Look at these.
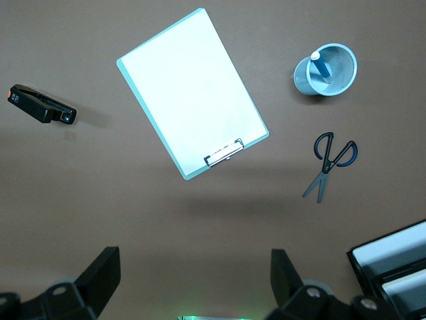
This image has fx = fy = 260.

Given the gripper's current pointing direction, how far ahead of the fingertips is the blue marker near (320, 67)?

Approx. 33.5 centimeters.

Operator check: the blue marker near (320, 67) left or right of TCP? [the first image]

Right.

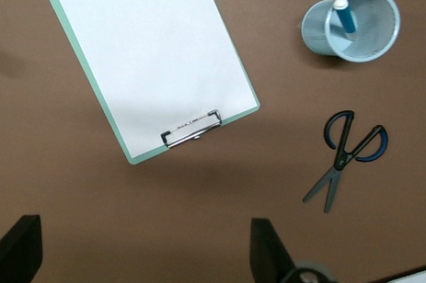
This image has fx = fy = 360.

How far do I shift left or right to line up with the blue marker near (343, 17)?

Right: 22.7 centimeters.

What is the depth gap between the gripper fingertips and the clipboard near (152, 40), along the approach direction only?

Approx. 38.4 centimeters.

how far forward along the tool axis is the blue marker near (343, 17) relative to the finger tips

Approx. 29.2 centimeters.

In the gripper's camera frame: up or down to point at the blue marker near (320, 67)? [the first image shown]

Up.

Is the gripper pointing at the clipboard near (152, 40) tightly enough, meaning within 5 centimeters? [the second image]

No.

